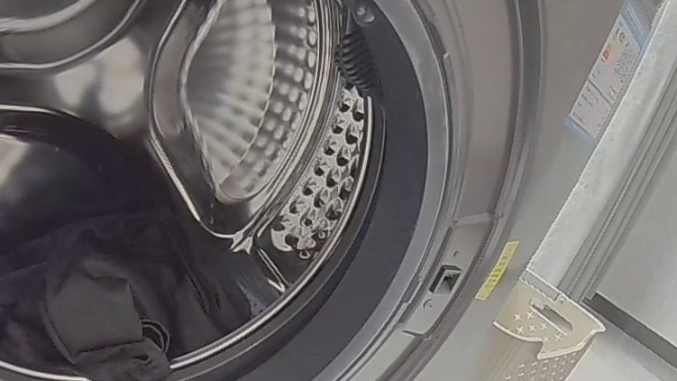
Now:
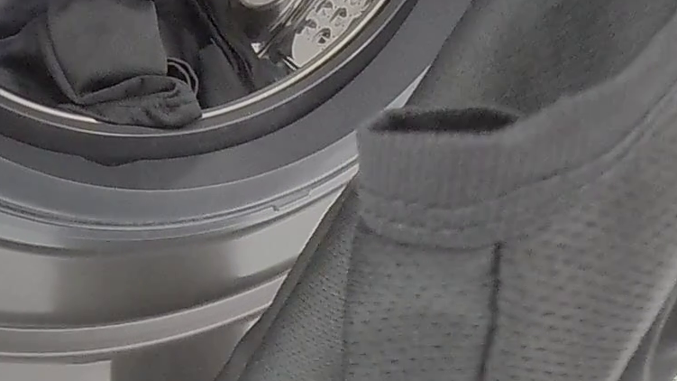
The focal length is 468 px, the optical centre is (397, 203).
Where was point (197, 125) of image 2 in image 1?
[168, 379]
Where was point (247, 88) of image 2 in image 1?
[214, 327]
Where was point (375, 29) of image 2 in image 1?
[314, 288]
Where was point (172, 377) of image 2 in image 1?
out of view
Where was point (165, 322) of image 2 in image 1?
out of view
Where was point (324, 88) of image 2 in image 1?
[271, 343]
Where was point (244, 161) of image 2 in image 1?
out of view
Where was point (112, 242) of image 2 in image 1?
out of view
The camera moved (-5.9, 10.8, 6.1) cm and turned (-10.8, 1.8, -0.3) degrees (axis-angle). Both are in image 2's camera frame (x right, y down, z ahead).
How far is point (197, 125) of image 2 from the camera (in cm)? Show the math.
Same point in image 1: (168, 379)
Lens distortion: too large to triangulate
Depth by eye ≈ 24.9 cm
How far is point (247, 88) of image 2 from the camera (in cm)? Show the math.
Same point in image 1: (214, 327)
Lens distortion: too large to triangulate
Depth by eye ≈ 31.2 cm
